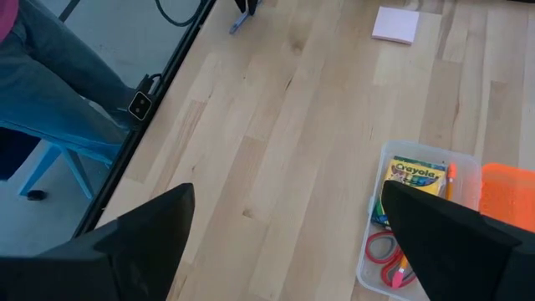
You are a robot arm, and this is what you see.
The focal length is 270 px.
Depth-wise, along the approach, the orange pencil seen at x=449, y=174 lies in front of the fingers by 27 cm.
For the fingertips to be even with the yellow-green crayon box seen at x=415, y=177, the arm must advance 25 cm.
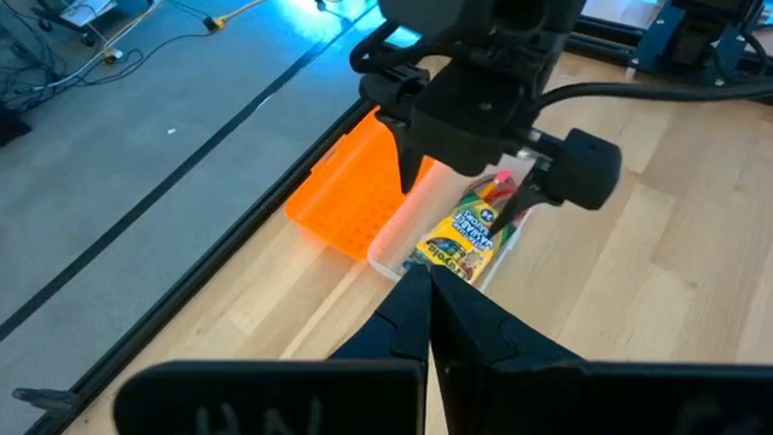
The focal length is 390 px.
Depth-wise, along the approach, the crayons seen at x=465, y=236 lies in front of the fingers by 30 cm.
